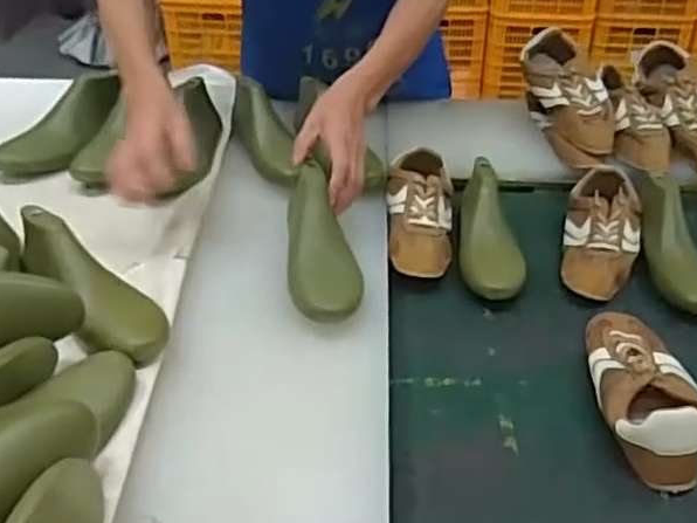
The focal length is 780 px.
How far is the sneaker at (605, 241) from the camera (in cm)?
103.5
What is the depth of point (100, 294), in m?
0.775
